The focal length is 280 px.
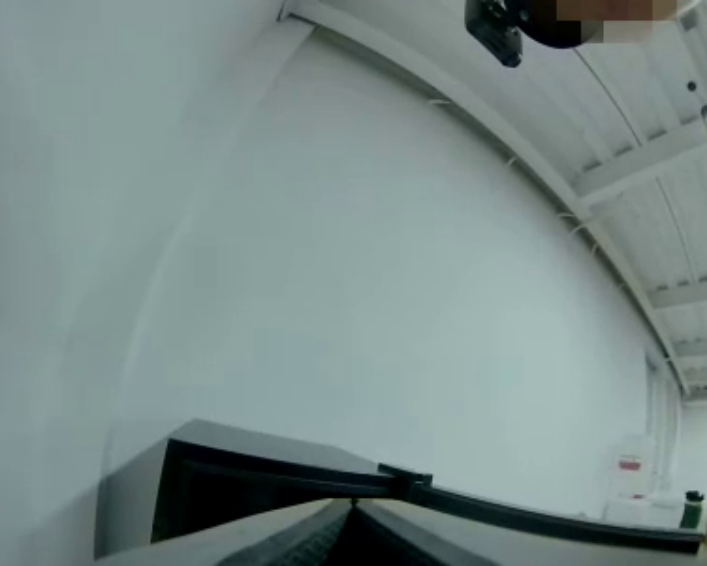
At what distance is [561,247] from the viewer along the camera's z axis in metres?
1.645

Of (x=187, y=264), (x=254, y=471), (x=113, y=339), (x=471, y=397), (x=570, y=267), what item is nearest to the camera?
(x=254, y=471)

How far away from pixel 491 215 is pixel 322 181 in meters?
0.855

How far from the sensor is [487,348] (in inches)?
40.96

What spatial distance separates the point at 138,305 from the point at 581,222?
251.7 cm

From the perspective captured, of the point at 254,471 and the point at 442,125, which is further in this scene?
the point at 442,125

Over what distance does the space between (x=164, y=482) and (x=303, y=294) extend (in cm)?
56.8

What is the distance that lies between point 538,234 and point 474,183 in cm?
54.7

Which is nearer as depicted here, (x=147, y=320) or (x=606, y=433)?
(x=147, y=320)

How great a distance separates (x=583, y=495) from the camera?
1.131 metres

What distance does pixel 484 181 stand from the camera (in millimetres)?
1401

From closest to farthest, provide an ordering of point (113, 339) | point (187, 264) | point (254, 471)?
point (254, 471), point (113, 339), point (187, 264)

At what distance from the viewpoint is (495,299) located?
1149 millimetres

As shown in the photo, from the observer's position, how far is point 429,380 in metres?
0.867

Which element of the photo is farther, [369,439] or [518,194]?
[518,194]

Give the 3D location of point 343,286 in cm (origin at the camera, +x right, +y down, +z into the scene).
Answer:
(-3.0, 1.0, 83.3)

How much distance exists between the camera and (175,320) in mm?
594

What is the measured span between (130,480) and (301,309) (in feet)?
1.943

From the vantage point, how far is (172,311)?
59.8cm

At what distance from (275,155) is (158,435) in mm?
854

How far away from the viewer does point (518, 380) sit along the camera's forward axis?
1.076 metres

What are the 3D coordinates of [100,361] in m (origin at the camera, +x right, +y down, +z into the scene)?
(-0.533, 0.136, 0.460)

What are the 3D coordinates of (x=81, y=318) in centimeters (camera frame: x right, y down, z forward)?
(-58.3, 4.2, 47.0)
